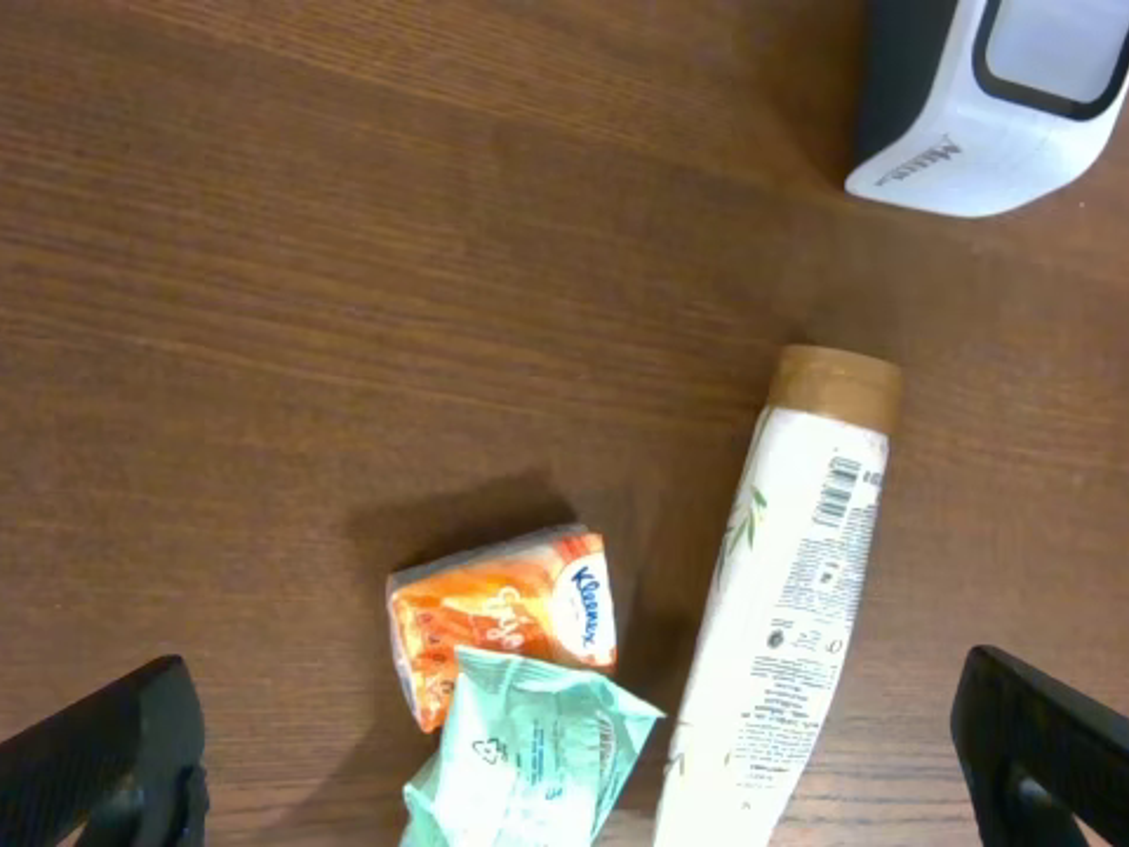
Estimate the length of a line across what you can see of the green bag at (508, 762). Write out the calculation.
True size ≈ 6.2 cm
Edge pixels: (444, 738), (613, 802)
Apparent size = √((613 - 444)² + (802 - 738)²) = 181 px
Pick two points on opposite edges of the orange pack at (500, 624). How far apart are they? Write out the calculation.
True size ≈ 7.4 cm
Edge pixels: (396, 657), (607, 592)
Apparent size = √((607 - 396)² + (657 - 592)²) = 221 px
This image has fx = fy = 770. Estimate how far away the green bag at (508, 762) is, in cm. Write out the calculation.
Distance = focal length · true size / apparent size = 770 · 6.2 / 181 = 26.4 cm
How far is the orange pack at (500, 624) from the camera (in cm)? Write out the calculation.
Distance = focal length · true size / apparent size = 770 · 7.4 / 221 = 25.8 cm
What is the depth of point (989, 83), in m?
0.267
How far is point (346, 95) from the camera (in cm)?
26.0
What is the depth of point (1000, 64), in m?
0.268
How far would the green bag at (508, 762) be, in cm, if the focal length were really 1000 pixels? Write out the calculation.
Distance = focal length · true size / apparent size = 1000 · 6.2 / 181 = 34.3 cm
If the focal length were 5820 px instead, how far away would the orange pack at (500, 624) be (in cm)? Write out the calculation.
Distance = focal length · true size / apparent size = 5820 · 7.4 / 221 = 194.9 cm
